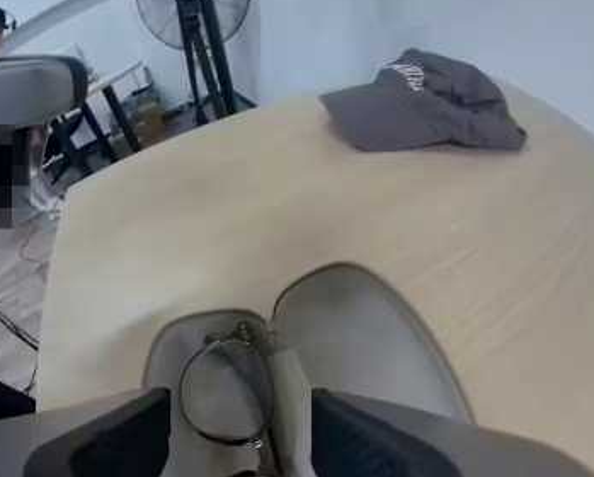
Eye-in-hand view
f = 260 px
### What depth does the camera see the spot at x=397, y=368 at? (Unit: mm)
160mm.

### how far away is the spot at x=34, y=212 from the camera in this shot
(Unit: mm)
1551mm.

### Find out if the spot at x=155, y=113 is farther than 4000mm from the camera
No.

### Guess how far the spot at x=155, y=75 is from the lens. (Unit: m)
2.217m.

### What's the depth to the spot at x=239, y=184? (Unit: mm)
297mm.

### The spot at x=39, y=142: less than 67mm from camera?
No.

